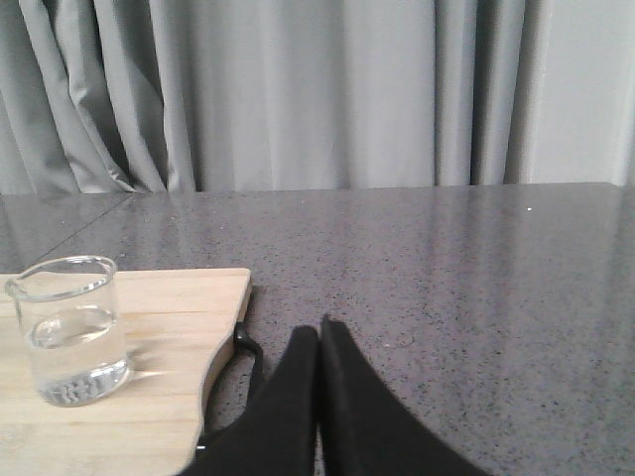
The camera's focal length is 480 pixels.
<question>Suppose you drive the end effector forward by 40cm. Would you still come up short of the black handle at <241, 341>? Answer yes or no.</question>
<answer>no</answer>
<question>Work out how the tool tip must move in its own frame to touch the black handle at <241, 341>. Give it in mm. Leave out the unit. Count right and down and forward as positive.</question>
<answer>(-48, 102, 160)</answer>
